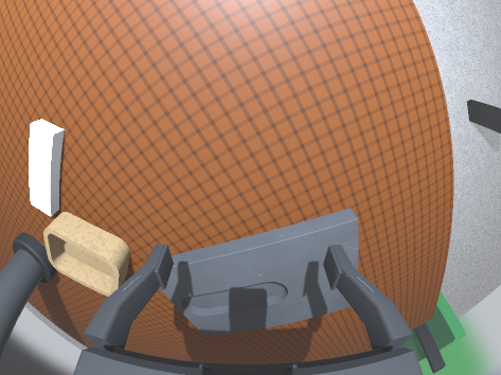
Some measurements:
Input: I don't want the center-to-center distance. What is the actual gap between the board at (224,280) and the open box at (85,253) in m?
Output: Approximately 0.03 m
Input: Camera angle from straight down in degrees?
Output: Approximately 26 deg
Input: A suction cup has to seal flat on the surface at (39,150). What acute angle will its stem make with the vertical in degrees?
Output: Approximately 0 deg
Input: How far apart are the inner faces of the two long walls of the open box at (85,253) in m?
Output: Approximately 0.06 m
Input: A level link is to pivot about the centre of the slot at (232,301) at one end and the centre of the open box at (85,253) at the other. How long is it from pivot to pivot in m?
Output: Approximately 0.18 m
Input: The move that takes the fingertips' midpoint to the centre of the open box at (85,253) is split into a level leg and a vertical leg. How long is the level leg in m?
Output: Approximately 0.20 m
